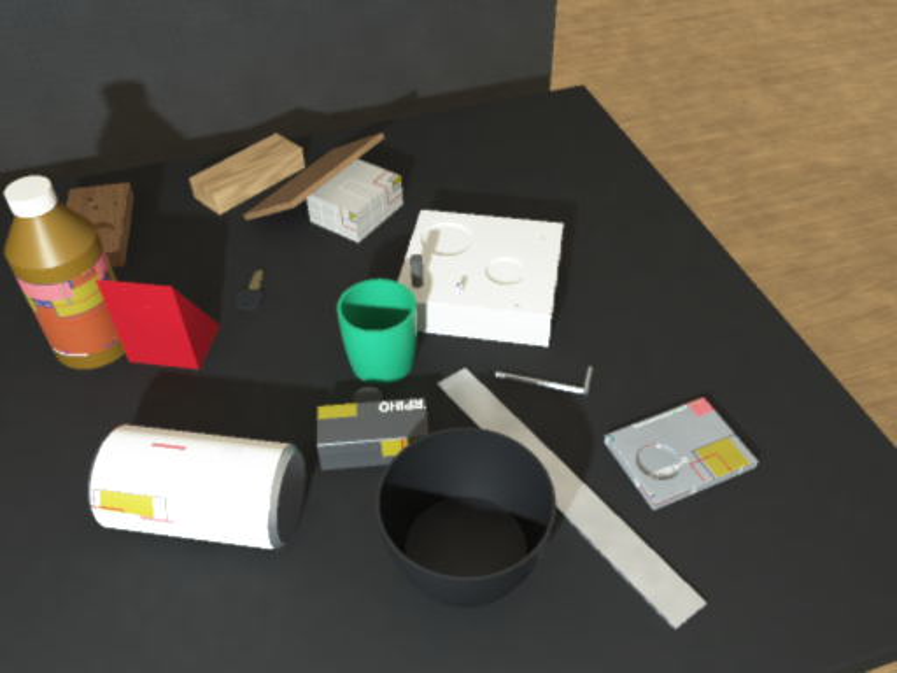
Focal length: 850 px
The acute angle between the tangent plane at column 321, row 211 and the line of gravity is 1°.
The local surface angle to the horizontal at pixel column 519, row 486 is 76°.
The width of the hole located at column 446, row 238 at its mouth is 2 inches.
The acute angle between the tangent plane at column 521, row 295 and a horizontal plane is 1°.
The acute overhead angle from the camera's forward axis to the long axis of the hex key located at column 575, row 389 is 74°.
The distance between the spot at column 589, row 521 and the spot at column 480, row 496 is 3 inches.
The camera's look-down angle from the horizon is 46°.
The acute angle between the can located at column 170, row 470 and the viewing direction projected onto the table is 80°.
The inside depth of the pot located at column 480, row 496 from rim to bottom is 2 inches.
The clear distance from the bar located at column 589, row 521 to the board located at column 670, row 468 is 1 inch.
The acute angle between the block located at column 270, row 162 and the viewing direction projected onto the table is 44°.
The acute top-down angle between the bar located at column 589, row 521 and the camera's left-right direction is 54°.
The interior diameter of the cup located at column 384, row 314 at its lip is 2 inches.
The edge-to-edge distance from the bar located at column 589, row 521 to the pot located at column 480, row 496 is 1 inch.
